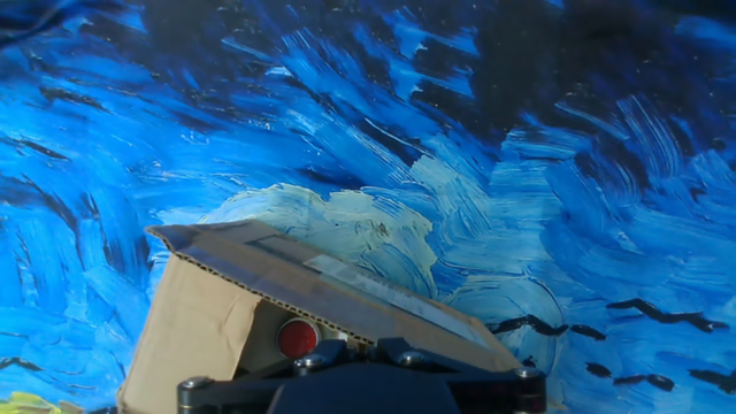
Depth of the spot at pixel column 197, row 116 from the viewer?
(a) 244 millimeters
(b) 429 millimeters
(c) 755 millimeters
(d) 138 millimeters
(b)
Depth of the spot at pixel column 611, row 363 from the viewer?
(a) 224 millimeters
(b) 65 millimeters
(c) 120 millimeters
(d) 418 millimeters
(d)
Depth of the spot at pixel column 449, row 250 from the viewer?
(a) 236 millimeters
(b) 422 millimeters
(b)
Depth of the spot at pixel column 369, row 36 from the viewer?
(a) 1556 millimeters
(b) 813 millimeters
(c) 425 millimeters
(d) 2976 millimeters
(c)
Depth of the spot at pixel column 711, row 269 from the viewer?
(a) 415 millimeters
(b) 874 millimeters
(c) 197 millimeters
(a)
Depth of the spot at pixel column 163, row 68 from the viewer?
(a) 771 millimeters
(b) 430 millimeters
(b)
